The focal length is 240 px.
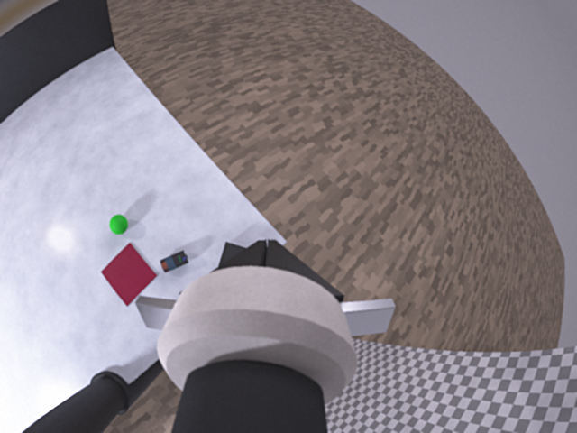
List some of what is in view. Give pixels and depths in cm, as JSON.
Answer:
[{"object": "battery", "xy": [174, 261], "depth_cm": 39.3}, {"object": "tile", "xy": [128, 274], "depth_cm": 37.8}, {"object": "ball", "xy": [118, 224], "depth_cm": 37.2}]

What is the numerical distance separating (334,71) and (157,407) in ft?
8.206

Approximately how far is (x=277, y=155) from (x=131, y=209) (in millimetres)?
964

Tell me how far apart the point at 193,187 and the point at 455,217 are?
6.056 ft

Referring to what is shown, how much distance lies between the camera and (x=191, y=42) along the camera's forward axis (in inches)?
58.92

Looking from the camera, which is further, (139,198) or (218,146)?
(218,146)

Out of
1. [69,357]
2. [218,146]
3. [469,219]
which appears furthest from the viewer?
[469,219]

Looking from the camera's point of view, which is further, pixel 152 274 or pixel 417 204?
pixel 417 204

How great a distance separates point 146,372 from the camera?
408 millimetres

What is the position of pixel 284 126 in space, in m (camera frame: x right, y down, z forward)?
(-0.024, -0.540, 1.384)

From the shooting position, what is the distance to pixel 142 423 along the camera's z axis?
0.643 meters

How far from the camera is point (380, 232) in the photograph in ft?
4.268

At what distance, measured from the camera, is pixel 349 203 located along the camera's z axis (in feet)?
4.298

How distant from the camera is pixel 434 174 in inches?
64.86

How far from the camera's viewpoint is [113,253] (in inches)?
15.07

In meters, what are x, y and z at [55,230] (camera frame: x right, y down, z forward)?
(-0.509, 0.031, 0.351)

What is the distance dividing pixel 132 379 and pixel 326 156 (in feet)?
4.475

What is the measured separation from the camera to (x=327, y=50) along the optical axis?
1898mm
